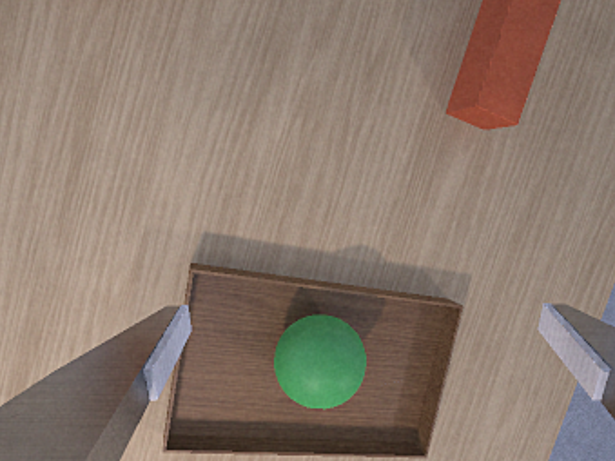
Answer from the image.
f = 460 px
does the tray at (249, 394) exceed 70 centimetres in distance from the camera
nope

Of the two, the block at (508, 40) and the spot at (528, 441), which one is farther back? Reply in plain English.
I think the spot at (528, 441).

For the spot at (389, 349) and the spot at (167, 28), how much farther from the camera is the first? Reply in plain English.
I'd say 6.1 centimetres.

